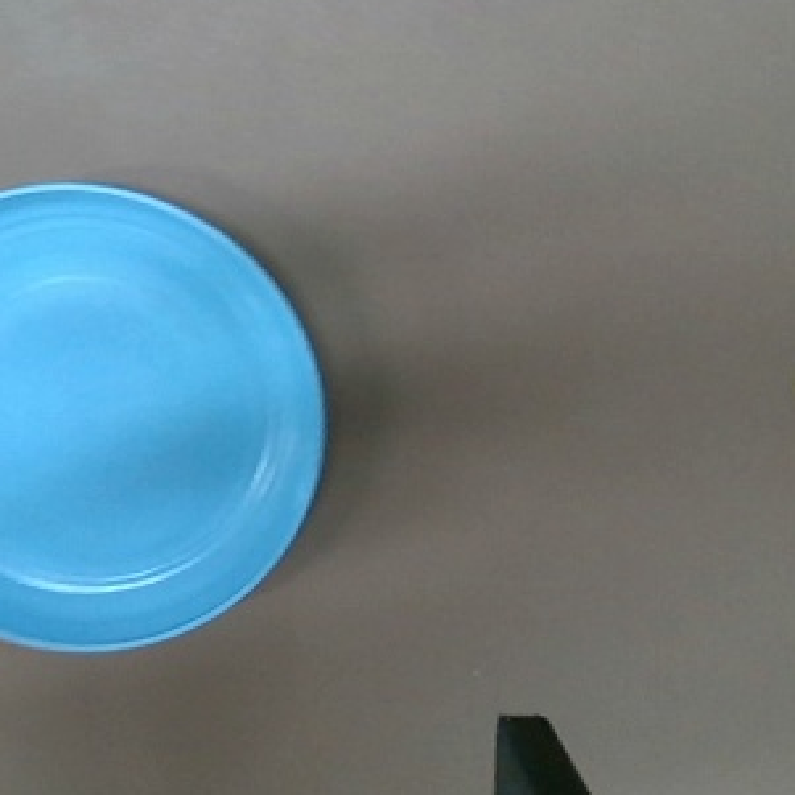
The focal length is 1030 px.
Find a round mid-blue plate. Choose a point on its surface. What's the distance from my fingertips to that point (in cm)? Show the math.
Where the fingertips would meet: pixel (197, 739), depth ~ 16.4 cm
Round mid-blue plate: pixel (75, 392), depth ~ 42.7 cm
Forward = object depth - fingertip depth = 42.7 - 16.4 = 26.3 cm
Right of the fingertips ~ -6.7 cm
Down from the fingertips ~ -4.6 cm
Straight-line distance = sqrt(forward**2 + right**2 + down**2) = sqrt(26.3**2 + (-6.7)**2 + (-4.6)**2) = 27.5 cm
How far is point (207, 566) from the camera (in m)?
0.44
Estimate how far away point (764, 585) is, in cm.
46.0
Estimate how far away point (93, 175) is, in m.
0.41
